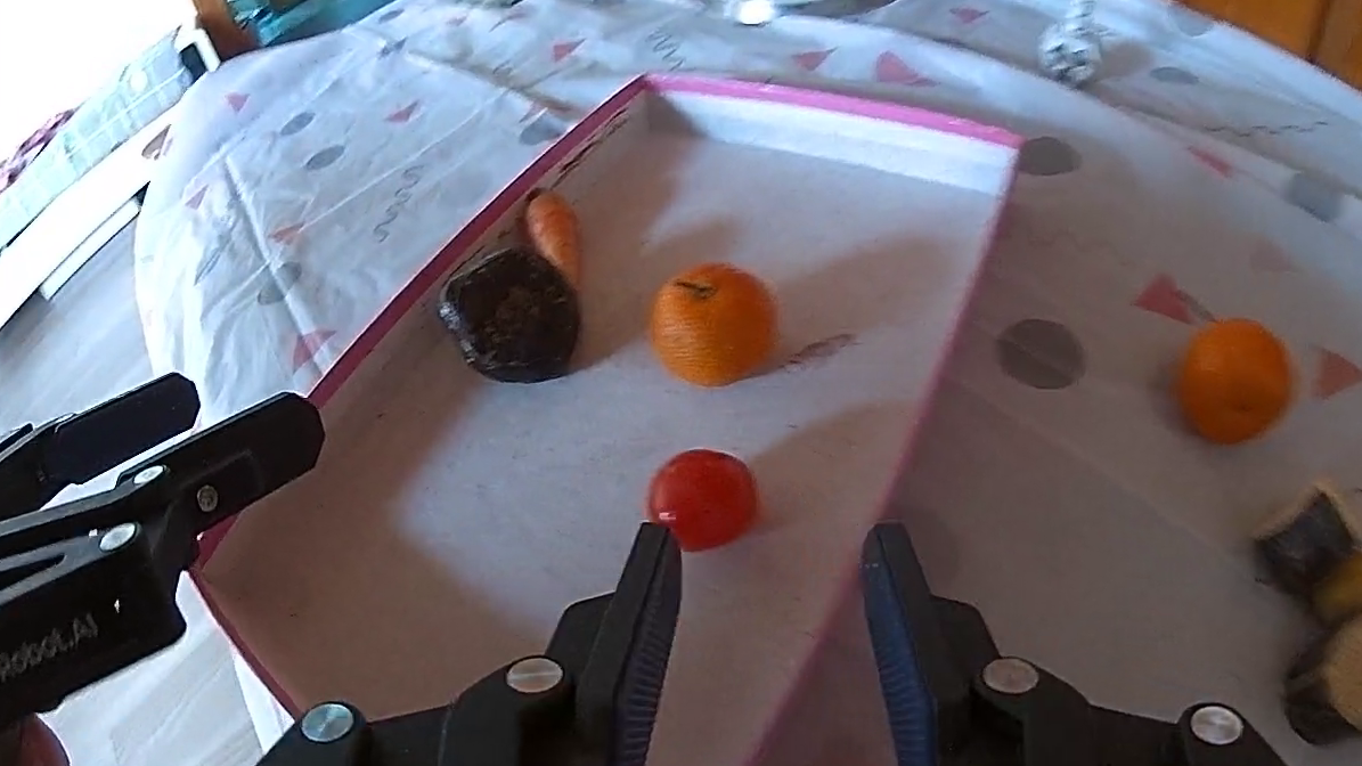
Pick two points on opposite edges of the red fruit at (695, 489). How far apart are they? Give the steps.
Physical size ≈ 2.7 cm
Endpoints: (666, 463), (742, 531)
Apparent size = sqrt((742 - 666)^2 + (531 - 463)^2) = 102 px
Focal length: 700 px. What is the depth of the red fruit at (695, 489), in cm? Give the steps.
Distance from the camera = focal length * physical size / apparent size = 700 * 2.7 / 102 = 18.5 cm
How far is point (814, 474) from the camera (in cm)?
20.4
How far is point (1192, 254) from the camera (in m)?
0.251
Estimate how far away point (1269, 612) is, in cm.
16.0
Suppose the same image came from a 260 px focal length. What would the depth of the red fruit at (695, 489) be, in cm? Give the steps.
Distance from the camera = focal length * physical size / apparent size = 260 * 2.7 / 102 = 6.9 cm
